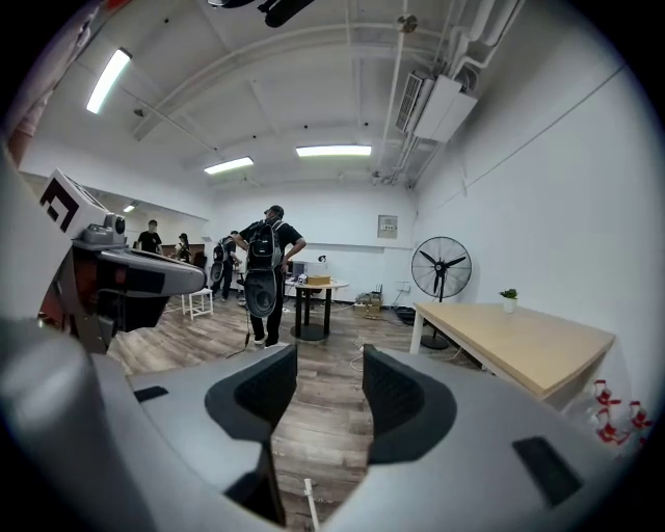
<question>Tell me the distance from the camera to pixel (415, 187).
A) 10.13 m
B) 5.69 m
C) 3.19 m
D) 18.04 m</question>
<answer>C</answer>
<question>Please report the distance between the lens and pixel (323, 234).
A) 7.81 m
B) 3.58 m
C) 17.03 m
D) 37.12 m</question>
<answer>B</answer>
<question>What's the difference between how far pixel (394, 251) is and how far pixel (292, 135) is from the camera?
A) 5.06 m
B) 1.13 m
C) 2.39 m</question>
<answer>B</answer>
<question>What's the depth to pixel (366, 269)?
A) 12.76 m
B) 3.56 m
C) 1.88 m
D) 6.74 m</question>
<answer>B</answer>
<question>Looking at this photo, what's the depth of pixel (370, 160)?
A) 5.67 m
B) 2.77 m</question>
<answer>B</answer>
<question>what is distance of pixel (221, 247) to the camera
A) 8.84 m
B) 2.98 m
C) 5.13 m</question>
<answer>B</answer>
<question>Let me check the distance from pixel (366, 269) to pixel (394, 251).
A) 0.45 m
B) 0.76 m
C) 0.26 m
D) 1.31 m</question>
<answer>B</answer>
